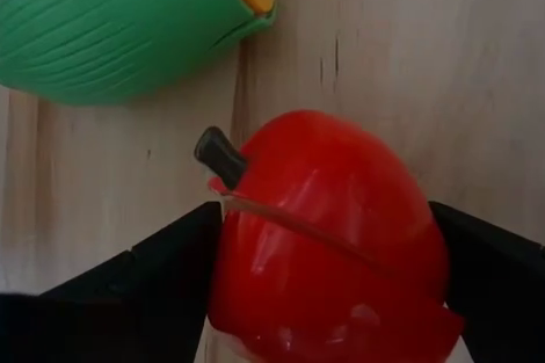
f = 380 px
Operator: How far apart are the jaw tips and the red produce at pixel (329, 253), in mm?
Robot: approx 37 millimetres
